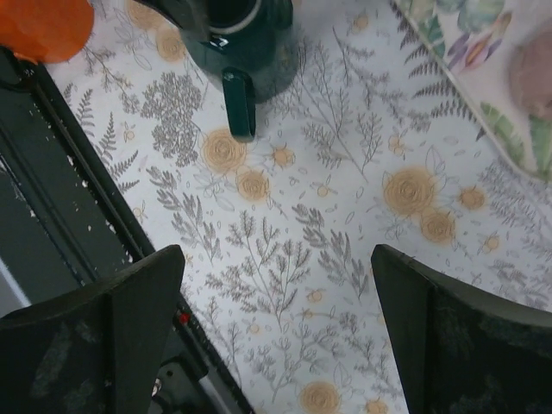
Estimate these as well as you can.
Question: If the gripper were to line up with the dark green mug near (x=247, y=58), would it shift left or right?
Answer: Left!

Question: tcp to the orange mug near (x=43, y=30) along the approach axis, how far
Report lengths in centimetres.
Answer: Roughly 21 cm.

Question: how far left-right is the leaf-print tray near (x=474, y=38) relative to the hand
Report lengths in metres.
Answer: About 0.17 m right, I think.

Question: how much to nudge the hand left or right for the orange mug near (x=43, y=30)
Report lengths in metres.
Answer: Best guess: 0.19 m left.

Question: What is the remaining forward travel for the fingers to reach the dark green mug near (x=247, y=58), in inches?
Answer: It's 5 in.

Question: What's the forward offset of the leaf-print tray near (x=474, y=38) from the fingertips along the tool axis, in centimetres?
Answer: Still 21 cm.

